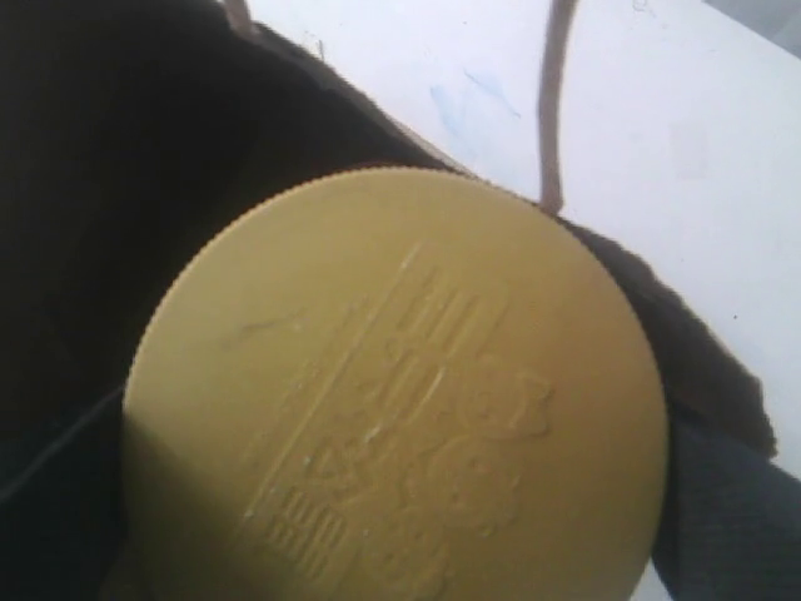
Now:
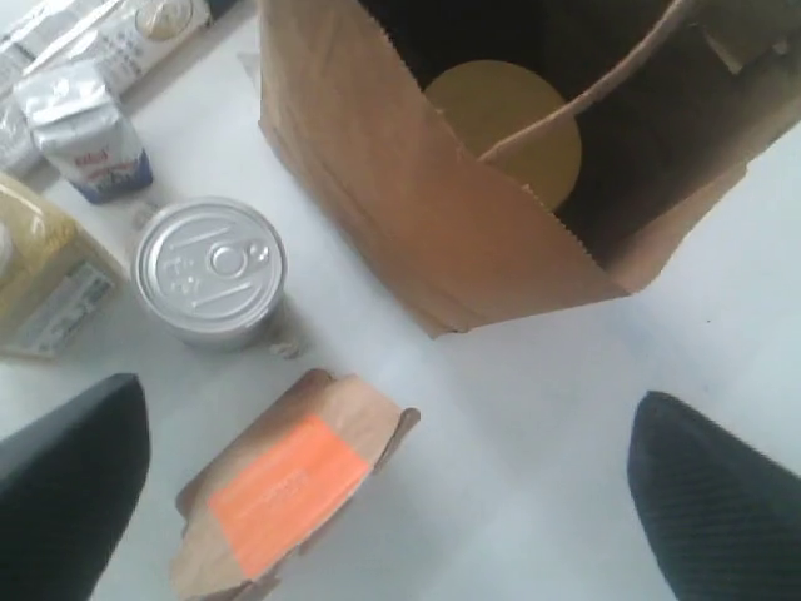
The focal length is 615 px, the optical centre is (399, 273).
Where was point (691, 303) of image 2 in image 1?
[707, 310]
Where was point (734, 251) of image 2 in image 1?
[735, 232]
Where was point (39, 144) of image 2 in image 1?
out of view
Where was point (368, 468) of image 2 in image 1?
out of view
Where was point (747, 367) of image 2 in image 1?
[792, 358]
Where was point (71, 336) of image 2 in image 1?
out of view
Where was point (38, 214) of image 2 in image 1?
out of view
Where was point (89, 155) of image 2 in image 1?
out of view
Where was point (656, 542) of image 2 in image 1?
on the gripper
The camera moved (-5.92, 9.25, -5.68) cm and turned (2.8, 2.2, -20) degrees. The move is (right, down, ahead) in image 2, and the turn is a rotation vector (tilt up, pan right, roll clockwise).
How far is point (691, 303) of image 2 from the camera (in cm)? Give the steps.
Same point in image 1: (707, 310)
Lens distortion: small
Without the rotation = (707, 310) rotated by (-2.8, -2.2, 20) degrees = (645, 437)
Parallax in y = 437 - 303 = 134 px
Pixels from centre = 437 - 273 = 164 px
Depth = (focal length * move down - pixels from centre * move ahead) / parallax = (615 * 9.25 - 164 * (-5.68)) / 134 = (5688.75 - (-931.52)) / 134 = 6620.27 / 134 = 49.4 cm
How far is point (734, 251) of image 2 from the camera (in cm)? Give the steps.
Same point in image 1: (735, 232)
Lens distortion: small
Without the rotation = (735, 232) rotated by (-2.8, -2.2, 20) degrees = (695, 373)
Parallax in y = 373 - 251 = 122 px
Pixels from centre = 373 - 273 = 100 px
Depth = (focal length * move down - pixels from centre * move ahead) / parallax = (615 * 9.25 - 100 * (-5.68)) / 122 = (5688.75 - (-568)) / 122 = 6256.75 / 122 = 51.3 cm
